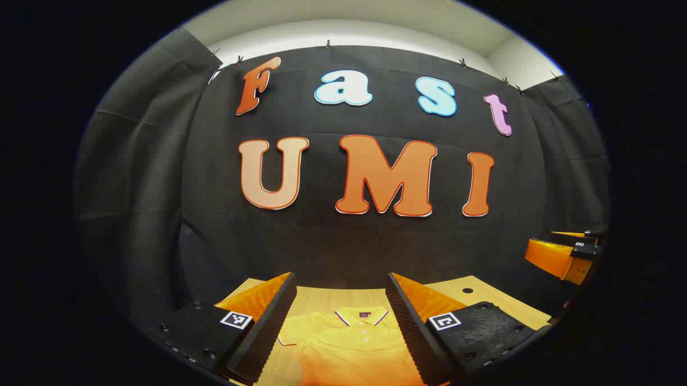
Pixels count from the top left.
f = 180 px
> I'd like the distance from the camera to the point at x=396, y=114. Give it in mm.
That's 604mm.
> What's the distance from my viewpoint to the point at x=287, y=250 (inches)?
The point at x=287, y=250 sits about 25.0in away.
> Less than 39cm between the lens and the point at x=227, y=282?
no
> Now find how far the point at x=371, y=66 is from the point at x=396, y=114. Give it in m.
Approximately 0.301m.
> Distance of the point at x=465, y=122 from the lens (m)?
About 0.565m from the camera.
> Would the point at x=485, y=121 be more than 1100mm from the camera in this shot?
no
